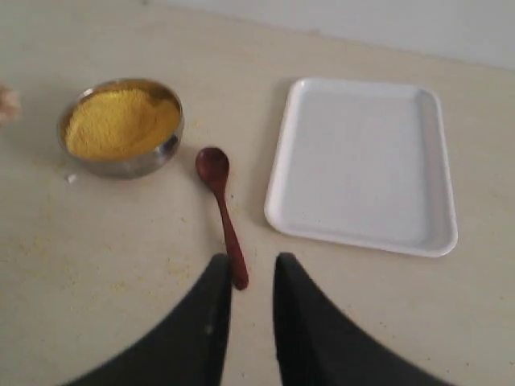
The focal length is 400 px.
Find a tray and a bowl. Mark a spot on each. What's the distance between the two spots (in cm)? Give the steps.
Tray: pixel (360, 178), depth ≈ 45.8 cm
Bowl: pixel (137, 166), depth ≈ 42.8 cm
Gap across the image ≈ 24.8 cm
Depth gap = 45.8 − 42.8 = 3.0 cm
Distance = √(gap across the image² + depth gap²) = √(24.8² + 3.0²) = 25.0 cm
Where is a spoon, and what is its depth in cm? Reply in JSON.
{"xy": [212, 162], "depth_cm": 46.7}
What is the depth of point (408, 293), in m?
0.375
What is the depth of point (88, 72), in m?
0.601
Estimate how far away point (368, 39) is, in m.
0.619
